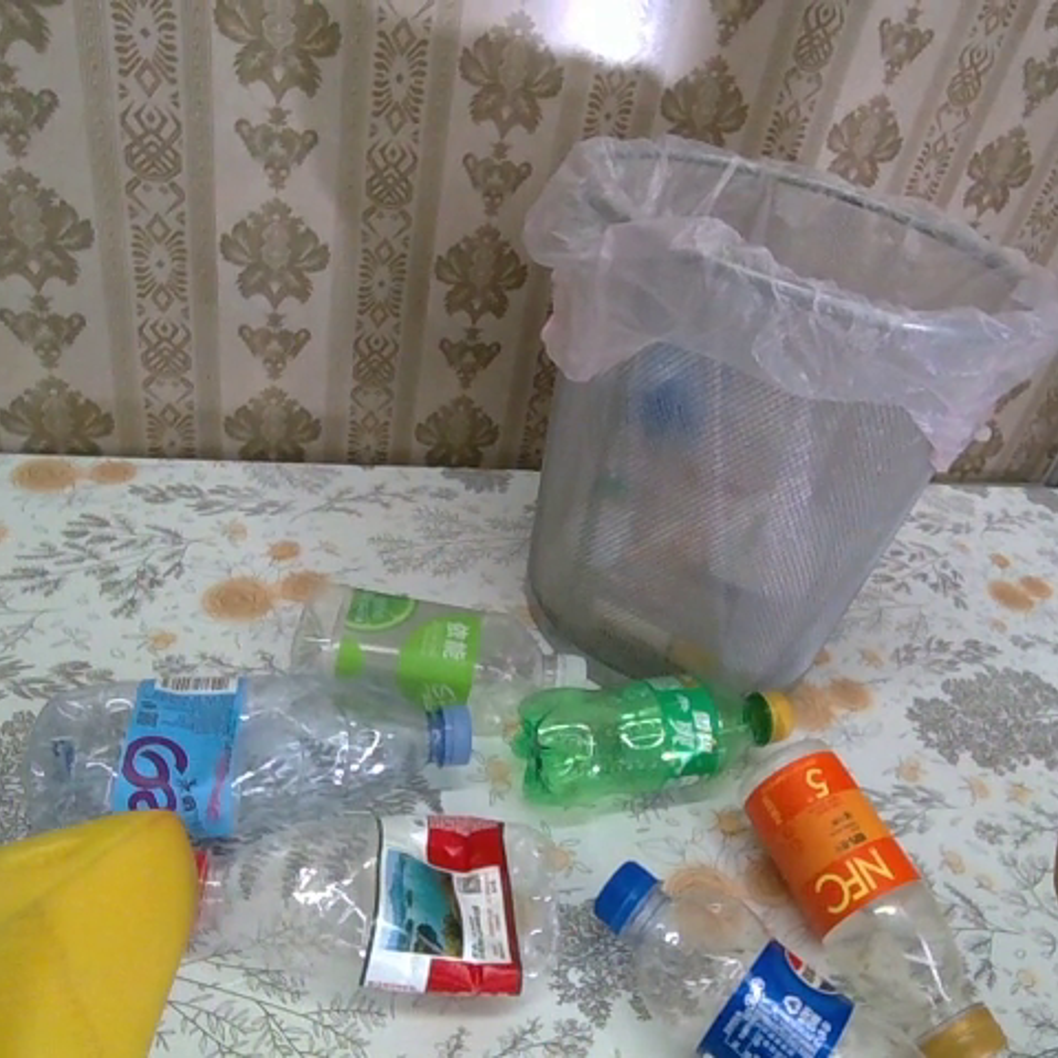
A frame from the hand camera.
**Question:** If the blue-capped bottle at column 245, row 754 were knocked directly away from the green bottle at column 646, row 737, would it slide toward the right or left edge of the picture?
A. left
B. right
**Answer:** A

**Question:** If the camera turned toward the blue-capped bottle at column 245, row 754 and badly overshot, from which edge of the view would the blue-capped bottle at column 245, row 754 leave, right or left?
A. left
B. right
**Answer:** B

